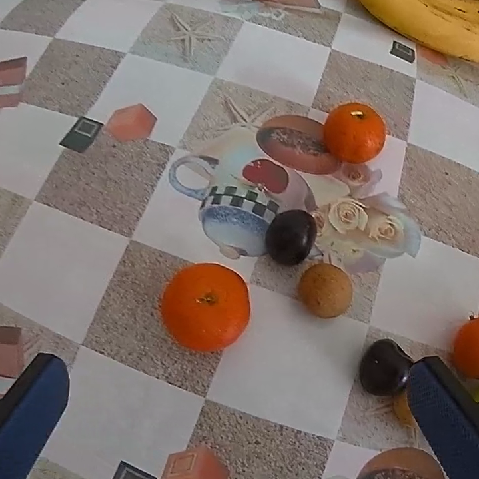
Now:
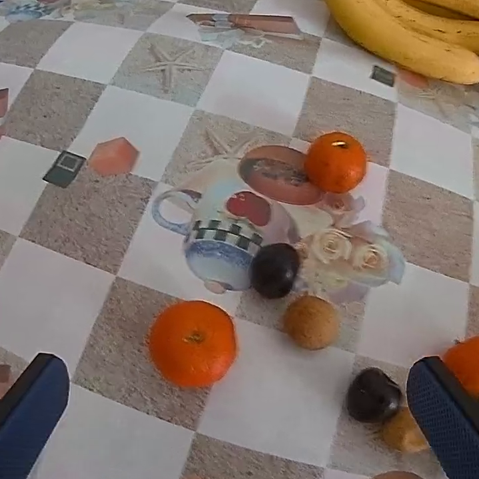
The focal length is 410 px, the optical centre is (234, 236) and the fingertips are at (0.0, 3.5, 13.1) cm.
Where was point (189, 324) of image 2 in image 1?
[202, 286]
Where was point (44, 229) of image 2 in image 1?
[60, 193]
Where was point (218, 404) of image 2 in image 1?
[229, 369]
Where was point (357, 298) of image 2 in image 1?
[372, 269]
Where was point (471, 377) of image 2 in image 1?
out of view
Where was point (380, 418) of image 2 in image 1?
[393, 391]
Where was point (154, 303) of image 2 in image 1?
[168, 267]
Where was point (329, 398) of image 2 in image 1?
[341, 368]
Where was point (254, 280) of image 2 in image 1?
[270, 246]
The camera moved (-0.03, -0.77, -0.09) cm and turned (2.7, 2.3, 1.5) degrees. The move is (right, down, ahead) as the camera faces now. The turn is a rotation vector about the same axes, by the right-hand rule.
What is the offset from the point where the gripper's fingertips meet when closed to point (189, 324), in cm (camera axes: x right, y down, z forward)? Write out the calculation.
Match in image 1: (202, 286)
Lens distortion: too large to triangulate
Depth ≈ 16.8 cm
Right of the camera = (x − centre x) × depth ÷ focal length = (189 − 234) × 16.8 ÷ 410 = -1.8 cm
Down from the camera = (y − centre y) × depth ÷ focal length = (324 − 236) × 16.8 ÷ 410 = 3.6 cm
From the fingertips = (right, down, depth) − fingertips = (-1.8, 3.6, 16.8) − (0.0, 3.5, 13.1) = (-1.8, 0.1, 3.7) cm
If I closed now, would that point be between the fingertips? no
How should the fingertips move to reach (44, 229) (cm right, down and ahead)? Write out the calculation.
Match in image 1: (60, 193)
Lens distortion: too large to triangulate
Depth ≈ 21.5 cm
Right of the camera ≈ -10.7 cm
Down from the camera ≈ -0.4 cm
From the fingertips = (right, down, depth) − fingertips = (-10.7, -0.4, 21.5) − (0.0, 3.5, 13.1) = (-10.7, -3.9, 8.4) cm
If I closed now, would that point be between the fingertips? no
